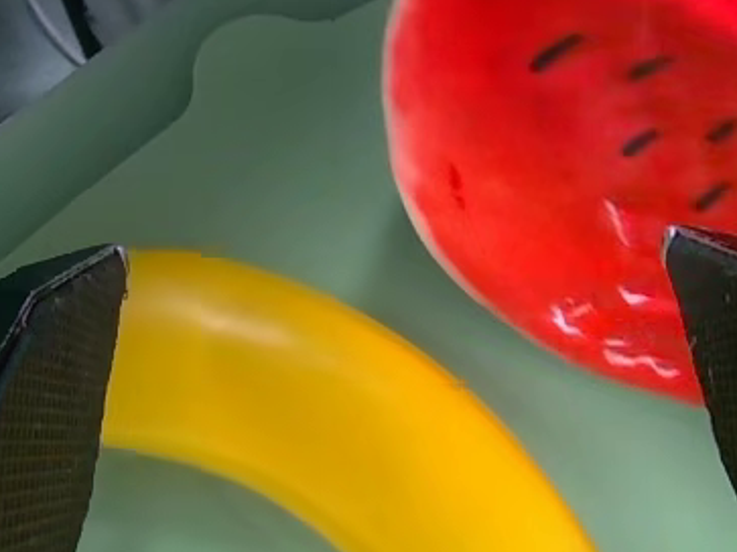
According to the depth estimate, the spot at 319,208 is 16.1 cm from the camera.
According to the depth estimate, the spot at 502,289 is 15.4 cm from the camera.
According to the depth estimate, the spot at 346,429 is 13.1 cm from the camera.
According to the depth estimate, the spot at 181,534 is 14.1 cm from the camera.
